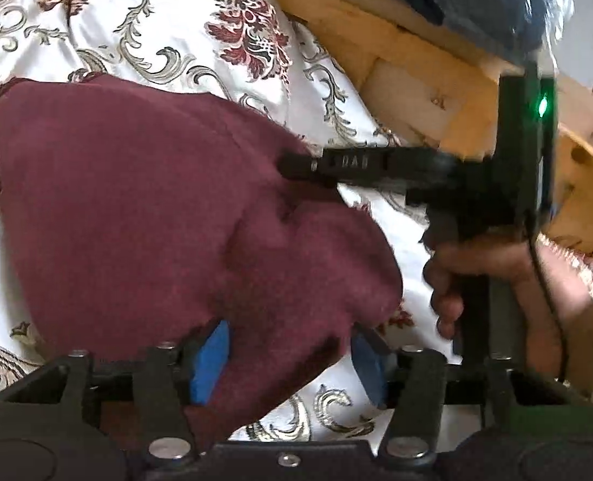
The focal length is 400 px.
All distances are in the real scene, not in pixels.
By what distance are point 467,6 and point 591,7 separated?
2441 millimetres

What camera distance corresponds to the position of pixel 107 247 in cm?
18.0

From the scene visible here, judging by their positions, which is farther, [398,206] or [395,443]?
[398,206]

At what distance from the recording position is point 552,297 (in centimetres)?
18.0

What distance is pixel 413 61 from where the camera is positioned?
511mm

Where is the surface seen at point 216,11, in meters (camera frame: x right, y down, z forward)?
(-0.096, -0.278, 0.432)

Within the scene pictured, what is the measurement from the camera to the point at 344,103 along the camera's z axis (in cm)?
51.2

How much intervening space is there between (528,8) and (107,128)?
442 mm

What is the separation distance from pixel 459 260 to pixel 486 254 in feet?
0.056

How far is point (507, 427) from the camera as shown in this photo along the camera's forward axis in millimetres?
61

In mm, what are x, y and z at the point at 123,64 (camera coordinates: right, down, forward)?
(-173, -177, 354)

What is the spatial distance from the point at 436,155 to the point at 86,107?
0.678ft

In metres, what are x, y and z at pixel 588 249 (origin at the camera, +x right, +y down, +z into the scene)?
(0.398, 0.013, 0.450)

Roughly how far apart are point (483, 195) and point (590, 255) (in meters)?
0.402

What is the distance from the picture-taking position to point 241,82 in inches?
16.70

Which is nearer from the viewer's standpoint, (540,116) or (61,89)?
(540,116)

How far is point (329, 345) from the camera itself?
0.510ft

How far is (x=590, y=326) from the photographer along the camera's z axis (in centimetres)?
17.0

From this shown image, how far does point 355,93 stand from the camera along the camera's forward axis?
0.519 metres

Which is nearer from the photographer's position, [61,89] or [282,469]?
[282,469]

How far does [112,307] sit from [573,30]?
2902mm

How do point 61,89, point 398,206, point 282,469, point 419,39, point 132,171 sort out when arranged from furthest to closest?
point 419,39 > point 398,206 > point 61,89 > point 132,171 > point 282,469

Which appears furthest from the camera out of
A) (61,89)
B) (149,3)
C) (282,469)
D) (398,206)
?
(149,3)
